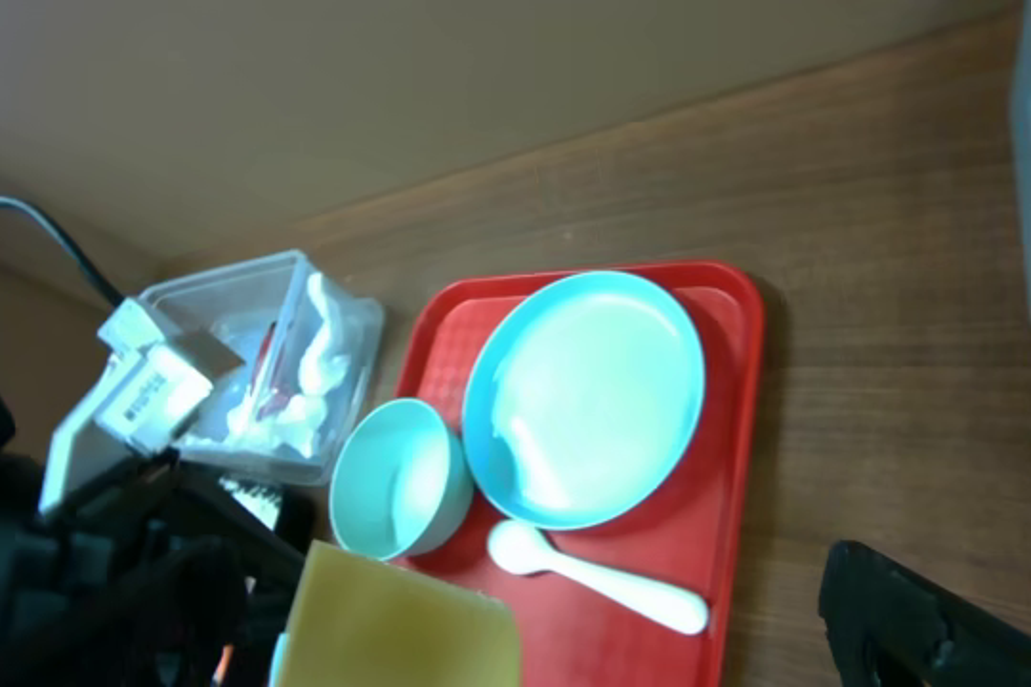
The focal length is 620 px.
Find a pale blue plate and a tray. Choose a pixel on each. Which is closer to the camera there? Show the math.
Pale blue plate: pixel (583, 401), depth: about 43.7 cm
Tray: pixel (592, 645), depth: about 36.5 cm
Comparison: 36.5 < 43.7
Answer: tray
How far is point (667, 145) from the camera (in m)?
0.497
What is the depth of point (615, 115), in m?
0.529
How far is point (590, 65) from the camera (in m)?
0.483
